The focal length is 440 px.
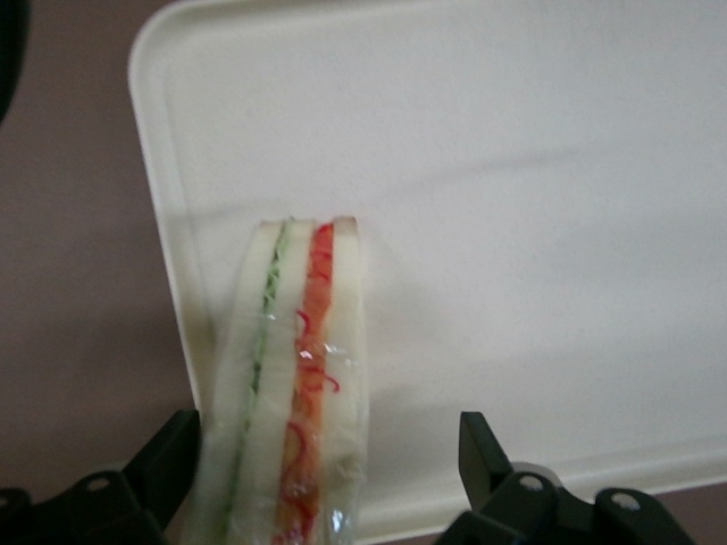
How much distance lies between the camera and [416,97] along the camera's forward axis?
0.690 ft

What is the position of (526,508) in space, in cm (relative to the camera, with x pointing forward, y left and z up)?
(9.6, -3.5, -5.1)

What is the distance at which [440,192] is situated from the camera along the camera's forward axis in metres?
0.216

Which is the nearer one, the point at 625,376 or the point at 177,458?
the point at 177,458

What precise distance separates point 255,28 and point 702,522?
34.3cm

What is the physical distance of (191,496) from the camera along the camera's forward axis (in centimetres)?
13.3

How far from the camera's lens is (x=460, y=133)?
0.213 meters

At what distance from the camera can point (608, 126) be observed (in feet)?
0.708

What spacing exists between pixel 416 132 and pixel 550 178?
7.0 centimetres

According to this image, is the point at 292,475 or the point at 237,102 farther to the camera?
the point at 237,102

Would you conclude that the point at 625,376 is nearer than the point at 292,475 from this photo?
No

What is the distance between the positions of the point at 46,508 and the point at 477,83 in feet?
0.734

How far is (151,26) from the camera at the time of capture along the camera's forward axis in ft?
0.642

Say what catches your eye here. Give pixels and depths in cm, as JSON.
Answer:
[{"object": "sandwich", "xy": [293, 387], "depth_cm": 14.4}]

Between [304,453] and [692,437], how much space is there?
8.65 inches

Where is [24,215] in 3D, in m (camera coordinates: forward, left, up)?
(0.210, 0.164, 0.030)

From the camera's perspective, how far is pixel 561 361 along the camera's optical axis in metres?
0.227

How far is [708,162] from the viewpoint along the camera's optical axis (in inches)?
8.65
